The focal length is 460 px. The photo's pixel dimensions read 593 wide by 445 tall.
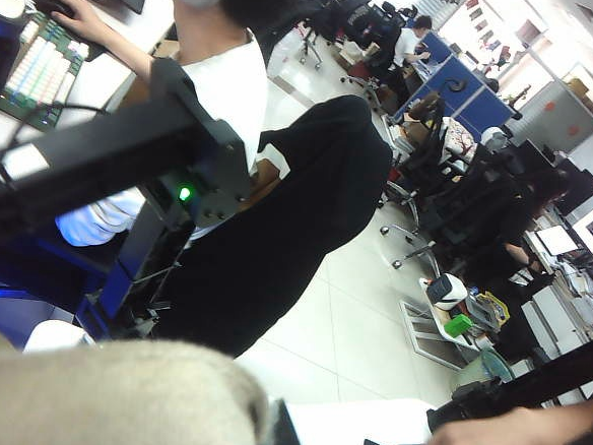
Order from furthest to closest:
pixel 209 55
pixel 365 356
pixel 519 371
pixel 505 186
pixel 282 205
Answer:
pixel 505 186 > pixel 519 371 > pixel 365 356 > pixel 282 205 > pixel 209 55

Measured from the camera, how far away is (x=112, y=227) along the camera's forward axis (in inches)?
34.44

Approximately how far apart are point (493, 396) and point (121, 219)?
0.70m

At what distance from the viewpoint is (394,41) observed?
19.775ft

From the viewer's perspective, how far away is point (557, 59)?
6140mm

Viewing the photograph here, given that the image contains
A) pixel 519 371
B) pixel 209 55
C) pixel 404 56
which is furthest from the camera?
pixel 404 56

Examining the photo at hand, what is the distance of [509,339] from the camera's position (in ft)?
9.49

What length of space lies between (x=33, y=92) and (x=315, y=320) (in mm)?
1761

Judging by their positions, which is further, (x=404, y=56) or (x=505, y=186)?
(x=404, y=56)

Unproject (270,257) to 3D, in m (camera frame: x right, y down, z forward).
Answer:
(-0.057, 0.078, 1.018)

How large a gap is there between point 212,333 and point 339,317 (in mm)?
1487

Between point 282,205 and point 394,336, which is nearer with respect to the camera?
point 282,205

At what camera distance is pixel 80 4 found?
1168mm

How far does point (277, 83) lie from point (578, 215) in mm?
2950

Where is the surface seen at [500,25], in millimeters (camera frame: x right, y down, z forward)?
(2771, -2675, 6248)

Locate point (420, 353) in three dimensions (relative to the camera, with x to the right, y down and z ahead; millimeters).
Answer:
(756, 794, 2791)

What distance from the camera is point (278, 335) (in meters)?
2.11

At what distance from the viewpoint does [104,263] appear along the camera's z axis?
0.94m

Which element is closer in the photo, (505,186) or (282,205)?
(282,205)

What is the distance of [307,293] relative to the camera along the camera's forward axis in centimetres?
248.0

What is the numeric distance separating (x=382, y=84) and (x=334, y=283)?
13.998 ft

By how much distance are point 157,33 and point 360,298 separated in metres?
1.88

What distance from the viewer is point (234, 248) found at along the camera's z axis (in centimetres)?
104.7
